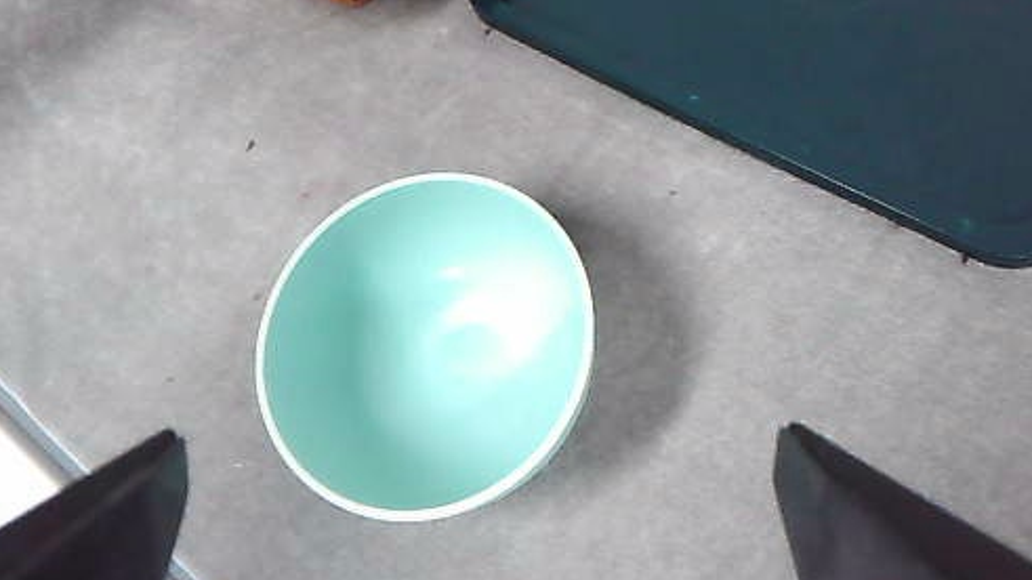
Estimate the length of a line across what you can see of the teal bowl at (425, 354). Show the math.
Actual span: about 12.1 cm
Edge pixels: (425, 175), (425, 520)
Apparent span = 520 - 175 = 345 px
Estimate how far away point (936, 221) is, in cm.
32.9
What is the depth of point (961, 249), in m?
0.326
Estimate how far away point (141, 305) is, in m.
0.424
